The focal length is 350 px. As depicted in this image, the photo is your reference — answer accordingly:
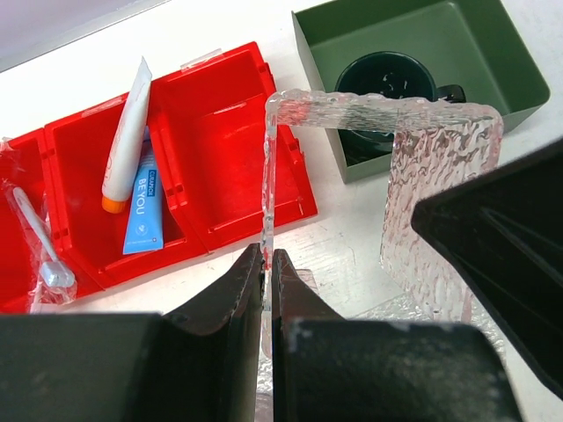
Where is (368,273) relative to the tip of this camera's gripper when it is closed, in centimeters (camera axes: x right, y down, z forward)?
(9.6, 4.4, 20.7)

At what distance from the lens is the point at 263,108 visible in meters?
0.410

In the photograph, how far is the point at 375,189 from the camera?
37.4 centimetres

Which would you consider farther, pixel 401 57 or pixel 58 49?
pixel 58 49

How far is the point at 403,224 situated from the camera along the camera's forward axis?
19.3 centimetres

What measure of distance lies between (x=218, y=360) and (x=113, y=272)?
13.65 inches

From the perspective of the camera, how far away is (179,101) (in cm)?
37.6

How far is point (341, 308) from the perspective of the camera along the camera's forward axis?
0.353 meters

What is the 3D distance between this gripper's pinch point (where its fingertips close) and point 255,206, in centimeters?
23.9

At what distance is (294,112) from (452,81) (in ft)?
1.071

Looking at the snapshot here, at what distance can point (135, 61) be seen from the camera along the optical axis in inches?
18.02

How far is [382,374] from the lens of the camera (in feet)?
0.100

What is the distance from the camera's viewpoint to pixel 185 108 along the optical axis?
1.274 feet

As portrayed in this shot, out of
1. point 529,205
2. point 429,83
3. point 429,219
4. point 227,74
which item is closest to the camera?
point 529,205

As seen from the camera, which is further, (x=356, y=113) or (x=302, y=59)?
(x=302, y=59)

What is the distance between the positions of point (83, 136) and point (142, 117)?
90 mm

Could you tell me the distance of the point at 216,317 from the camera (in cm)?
7.4

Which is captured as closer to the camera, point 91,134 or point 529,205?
point 529,205

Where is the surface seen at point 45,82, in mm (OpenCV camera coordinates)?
(-325, -184, 474)

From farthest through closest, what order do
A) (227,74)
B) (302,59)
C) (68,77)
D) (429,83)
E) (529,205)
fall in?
(68,77) > (302,59) > (227,74) > (429,83) > (529,205)

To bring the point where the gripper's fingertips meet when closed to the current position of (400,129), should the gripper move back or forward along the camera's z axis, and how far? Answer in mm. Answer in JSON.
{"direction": "forward", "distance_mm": 22}

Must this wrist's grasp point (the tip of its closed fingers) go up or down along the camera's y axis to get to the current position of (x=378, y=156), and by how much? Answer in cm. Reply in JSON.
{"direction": "up", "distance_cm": 7.3}

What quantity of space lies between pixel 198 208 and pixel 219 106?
14.4 centimetres

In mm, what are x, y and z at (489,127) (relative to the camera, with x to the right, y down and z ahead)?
(75, -31, 122)

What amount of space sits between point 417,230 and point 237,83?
0.304 metres

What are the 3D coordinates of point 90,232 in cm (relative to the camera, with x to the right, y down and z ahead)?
(-19.8, 1.8, 35.9)

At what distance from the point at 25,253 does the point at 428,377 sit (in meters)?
0.483
